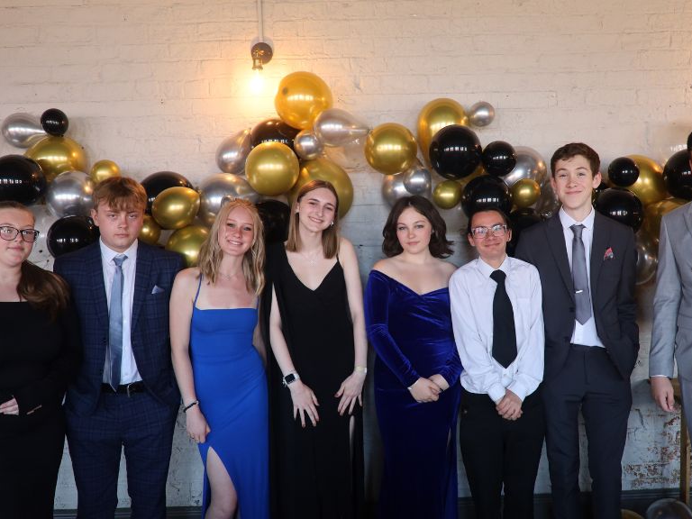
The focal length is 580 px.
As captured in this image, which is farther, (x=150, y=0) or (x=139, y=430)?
(x=150, y=0)

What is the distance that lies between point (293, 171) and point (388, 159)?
0.44 metres

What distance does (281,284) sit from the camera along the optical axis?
97.1 inches

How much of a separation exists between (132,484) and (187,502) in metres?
0.92

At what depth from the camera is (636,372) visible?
310cm

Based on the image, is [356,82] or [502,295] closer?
[502,295]

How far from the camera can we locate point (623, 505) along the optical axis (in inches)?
121

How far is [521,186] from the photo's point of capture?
272 cm

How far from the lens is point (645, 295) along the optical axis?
10.0 ft

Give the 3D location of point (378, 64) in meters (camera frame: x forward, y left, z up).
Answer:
(3.07, -0.18, 1.03)

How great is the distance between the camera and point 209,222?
2.81 meters

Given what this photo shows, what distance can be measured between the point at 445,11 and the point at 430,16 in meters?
0.09

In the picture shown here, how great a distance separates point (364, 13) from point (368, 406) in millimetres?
2095

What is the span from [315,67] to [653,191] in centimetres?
183

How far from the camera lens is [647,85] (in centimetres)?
305

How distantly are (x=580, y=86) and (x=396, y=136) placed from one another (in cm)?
116

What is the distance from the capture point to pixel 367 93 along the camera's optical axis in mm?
3074

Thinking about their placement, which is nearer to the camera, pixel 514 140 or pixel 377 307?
pixel 377 307

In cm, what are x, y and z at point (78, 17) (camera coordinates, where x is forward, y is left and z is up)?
(312, 140, 127)

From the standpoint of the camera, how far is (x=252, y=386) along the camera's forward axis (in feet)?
8.00

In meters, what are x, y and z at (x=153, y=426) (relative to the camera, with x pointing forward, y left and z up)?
(2.33, 0.76, -0.66)
